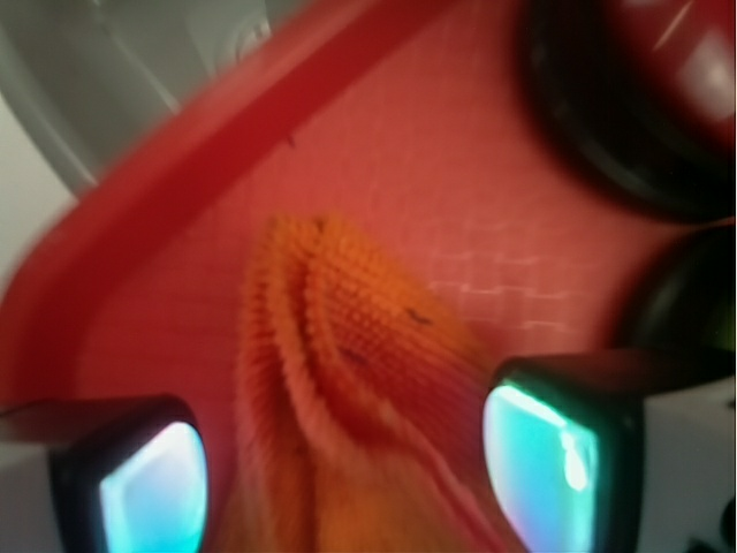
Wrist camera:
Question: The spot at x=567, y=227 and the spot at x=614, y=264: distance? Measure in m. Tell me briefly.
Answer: They're about 0.015 m apart.

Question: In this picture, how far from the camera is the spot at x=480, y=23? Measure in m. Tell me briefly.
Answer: It's roughly 0.097 m from the lens.

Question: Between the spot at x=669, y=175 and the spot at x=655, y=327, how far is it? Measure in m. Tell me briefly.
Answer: 0.035 m or so.

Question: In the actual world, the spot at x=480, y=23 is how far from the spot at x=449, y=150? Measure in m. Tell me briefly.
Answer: I get 0.037 m.

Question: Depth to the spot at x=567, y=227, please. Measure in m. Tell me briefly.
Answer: It's about 0.093 m away.

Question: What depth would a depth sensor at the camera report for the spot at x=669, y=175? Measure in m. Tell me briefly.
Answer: The camera is 0.082 m from the spot at x=669, y=175.

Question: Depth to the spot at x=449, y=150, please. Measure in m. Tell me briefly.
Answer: Close to 0.096 m.

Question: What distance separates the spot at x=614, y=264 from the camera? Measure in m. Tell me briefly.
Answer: About 0.092 m.

